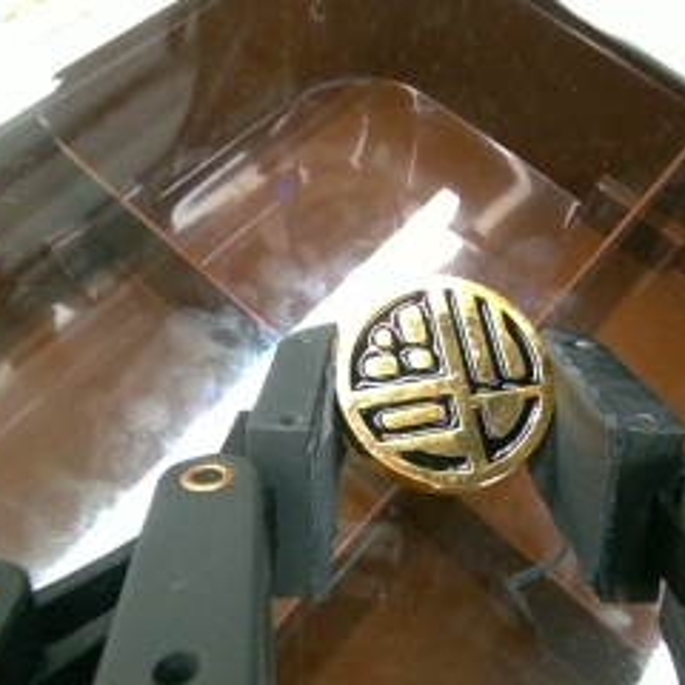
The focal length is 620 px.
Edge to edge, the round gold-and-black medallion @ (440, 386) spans 31 millimetres.
